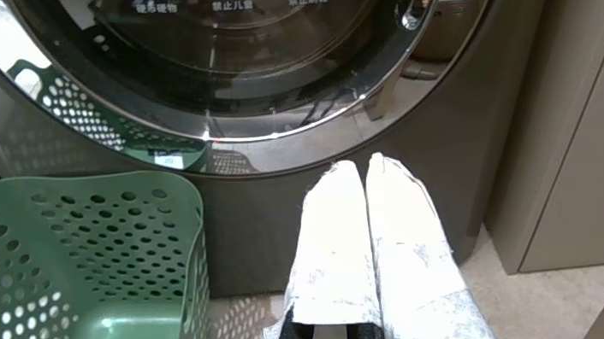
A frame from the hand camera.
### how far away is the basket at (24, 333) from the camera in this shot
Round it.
73 centimetres

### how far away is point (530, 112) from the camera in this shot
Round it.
70 centimetres

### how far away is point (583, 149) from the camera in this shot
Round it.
67 centimetres

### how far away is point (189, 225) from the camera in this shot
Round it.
72 centimetres

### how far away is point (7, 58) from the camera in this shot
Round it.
55 centimetres

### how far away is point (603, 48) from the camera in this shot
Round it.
57 centimetres

